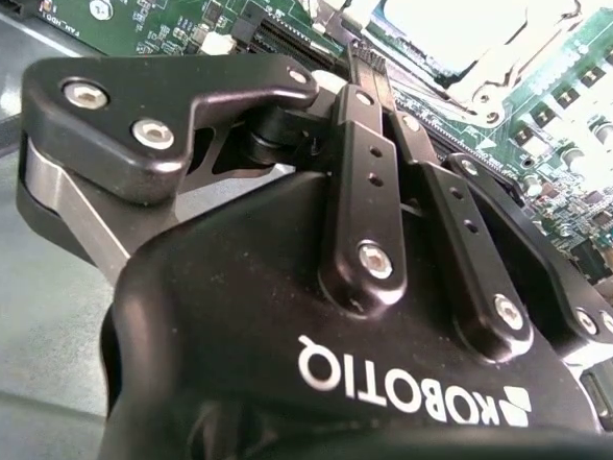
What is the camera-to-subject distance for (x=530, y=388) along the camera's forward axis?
0.067 m

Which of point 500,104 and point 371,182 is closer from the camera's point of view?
point 371,182

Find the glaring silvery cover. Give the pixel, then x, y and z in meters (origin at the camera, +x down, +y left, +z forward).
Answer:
[468,24], at (-0.069, -0.054, 0.137)

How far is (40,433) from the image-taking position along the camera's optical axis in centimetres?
7.7

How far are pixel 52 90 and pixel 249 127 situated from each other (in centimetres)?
4.6

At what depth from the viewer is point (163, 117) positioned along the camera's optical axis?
0.075 m

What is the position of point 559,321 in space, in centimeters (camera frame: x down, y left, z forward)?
(1.8, -5.0, 8.1)

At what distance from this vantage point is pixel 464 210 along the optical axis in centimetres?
8.9

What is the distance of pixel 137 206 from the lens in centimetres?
7.1

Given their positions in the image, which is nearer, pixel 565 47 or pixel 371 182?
pixel 371 182

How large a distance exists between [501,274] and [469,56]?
100 mm

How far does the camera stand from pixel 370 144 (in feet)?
0.305

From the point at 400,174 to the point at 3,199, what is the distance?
3.84 inches

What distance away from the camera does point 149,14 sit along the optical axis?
5.70 inches

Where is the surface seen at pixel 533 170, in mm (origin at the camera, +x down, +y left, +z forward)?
(-27, -103, 185)

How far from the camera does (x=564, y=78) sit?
0.513 feet

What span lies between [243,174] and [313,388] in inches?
2.81

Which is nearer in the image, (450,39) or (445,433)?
(445,433)
